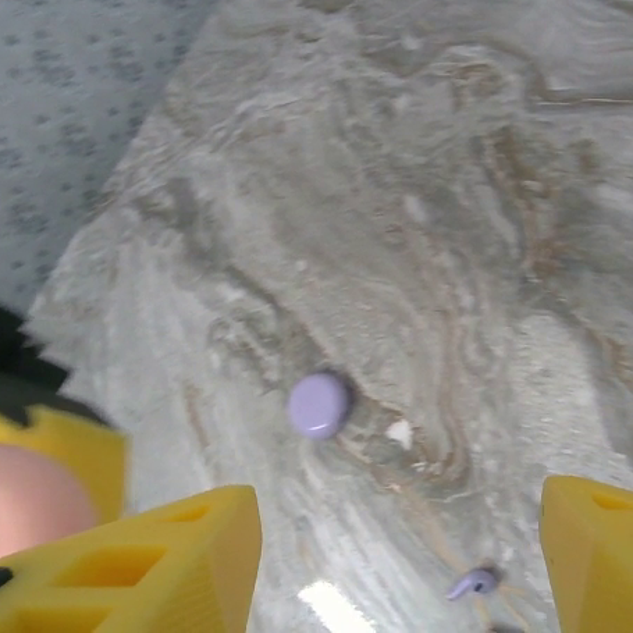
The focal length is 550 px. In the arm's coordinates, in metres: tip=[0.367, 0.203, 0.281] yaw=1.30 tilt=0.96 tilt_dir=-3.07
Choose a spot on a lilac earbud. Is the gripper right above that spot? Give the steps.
Lilac earbud: at (479, 580)
Spot straight below the gripper: (596, 528)
Offset right in the picture ≈ -0.070 m
Offset up in the picture ≈ -0.028 m
Picture right, in the arm's axes = (cos(yaw), sin(yaw)) = (cos(1.30), sin(1.30)) = (0.267, 0.964)
Picture up, in the arm's axes = (-sin(yaw), cos(yaw)) = (-0.964, 0.267)
Move = offset right · picture right + offset up · picture up = -0.070 · (0.267, 0.964) + (-0.028) · (-0.964, 0.267) = (0.008, -0.075) m
Target = tip + move = (0.367, 0.203) + (0.008, -0.075) = (0.375, 0.128) m
Distance to move = √(0.008² + (-0.075)²) = 0.075 m
Lined up (within 0.02 m)? 0.075 ≥ 0.02, so no
